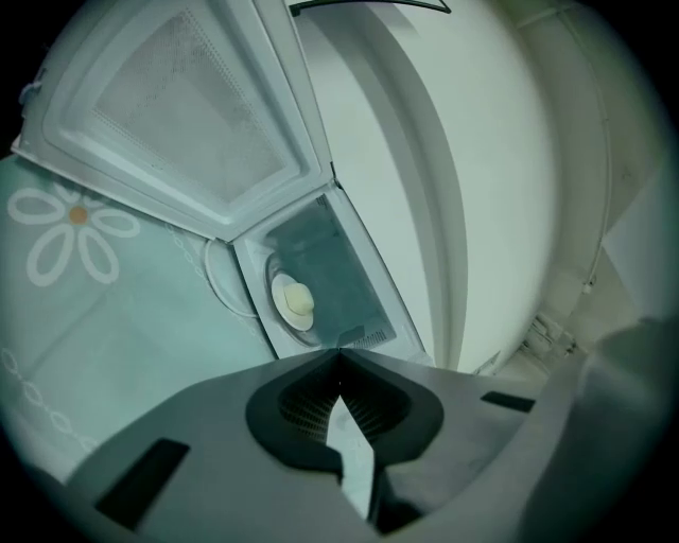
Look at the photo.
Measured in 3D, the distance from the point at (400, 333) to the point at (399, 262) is 23.9 inches.
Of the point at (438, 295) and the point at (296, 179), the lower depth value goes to the point at (296, 179).
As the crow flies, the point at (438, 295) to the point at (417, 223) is 20.9 inches.
